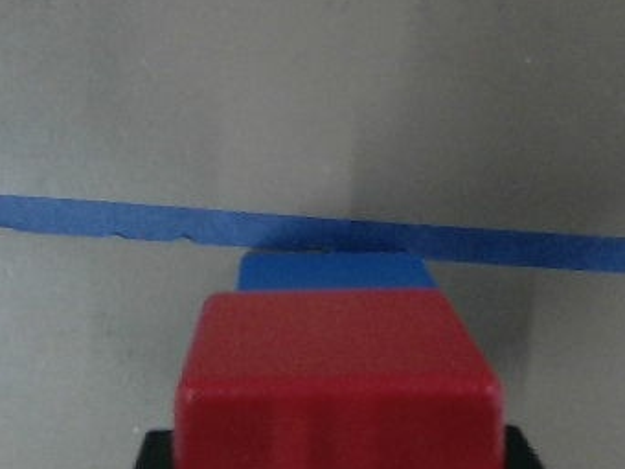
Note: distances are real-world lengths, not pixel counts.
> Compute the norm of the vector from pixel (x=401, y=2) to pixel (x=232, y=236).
~7.5cm.
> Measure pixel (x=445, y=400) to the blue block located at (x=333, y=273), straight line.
~8.4cm.
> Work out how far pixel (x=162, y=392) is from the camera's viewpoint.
~24.0cm.
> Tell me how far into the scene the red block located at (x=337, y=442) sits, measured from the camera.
~13.6cm.
